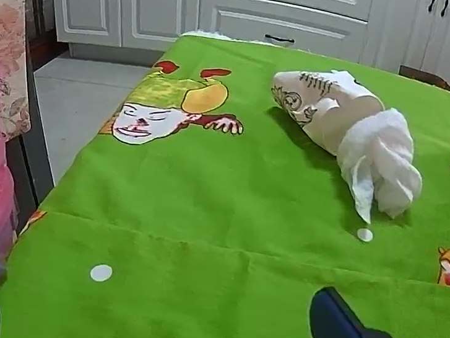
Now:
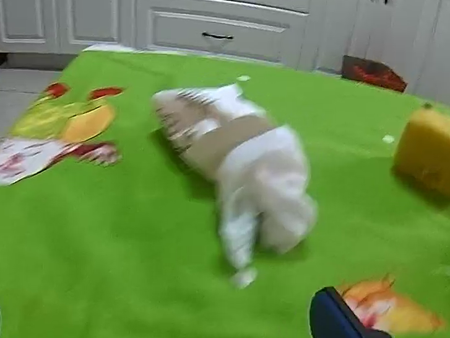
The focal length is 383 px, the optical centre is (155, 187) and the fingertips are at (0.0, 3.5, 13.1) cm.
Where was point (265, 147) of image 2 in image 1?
[382, 124]
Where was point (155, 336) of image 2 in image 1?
[301, 279]
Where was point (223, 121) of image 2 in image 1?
[344, 100]
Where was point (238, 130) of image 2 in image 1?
[358, 108]
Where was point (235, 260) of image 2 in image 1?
[363, 216]
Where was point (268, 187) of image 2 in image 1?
[388, 156]
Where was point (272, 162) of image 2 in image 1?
[387, 136]
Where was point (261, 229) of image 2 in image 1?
[377, 195]
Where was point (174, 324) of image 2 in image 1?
[315, 269]
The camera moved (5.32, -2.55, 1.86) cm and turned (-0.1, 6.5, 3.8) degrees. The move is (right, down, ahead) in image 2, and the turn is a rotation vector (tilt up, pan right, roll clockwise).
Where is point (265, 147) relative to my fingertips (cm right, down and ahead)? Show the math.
Same point in image 1: (382, 124)
Lens distortion: too large to triangulate
Depth ≈ 19.0 cm
Right of the camera = (x − centre x) × depth ÷ focal length = (265 − 155) × 19.0 ÷ 383 = 5.5 cm
Down from the camera = (y − centre y) × depth ÷ focal length = (147 − 187) × 19.0 ÷ 383 = -2.0 cm
Offset = (right, down, depth) − fingertips = (5.5, -2.0, 19.0) − (0.0, 3.5, 13.1) = (5.5, -5.5, 5.9) cm
Between the fingers? no
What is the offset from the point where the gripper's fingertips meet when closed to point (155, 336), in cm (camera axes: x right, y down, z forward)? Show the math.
Same point in image 1: (301, 279)
Lens distortion: too large to triangulate
Depth ≈ 15.8 cm
Right of the camera ≈ 0.0 cm
Down from the camera ≈ 6.5 cm
Offset = (right, down, depth) − fingertips = (0.0, 6.5, 15.8) − (0.0, 3.5, 13.1) = (0.0, 3.0, 2.7) cm
Between the fingers? no
